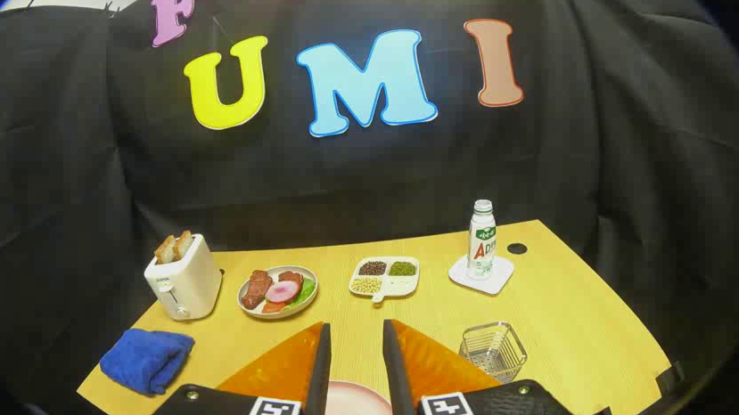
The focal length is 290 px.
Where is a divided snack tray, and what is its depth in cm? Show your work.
Location: (398, 284)
Edge pixels: (349, 279), (418, 279)
Size in the image = 418 - 349 = 69 px
Real size: about 16.2 cm
Depth = focal length * real size / size in the image = 290 * 16.2 / 69 = 68.1 cm
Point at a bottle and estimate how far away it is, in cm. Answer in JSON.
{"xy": [480, 233], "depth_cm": 56.2}
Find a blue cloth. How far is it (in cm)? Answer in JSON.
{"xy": [144, 360], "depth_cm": 36.3}
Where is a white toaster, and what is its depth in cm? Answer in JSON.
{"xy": [184, 280], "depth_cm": 55.2}
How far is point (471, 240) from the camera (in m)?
0.589
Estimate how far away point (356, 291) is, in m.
0.627
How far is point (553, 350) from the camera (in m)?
0.350
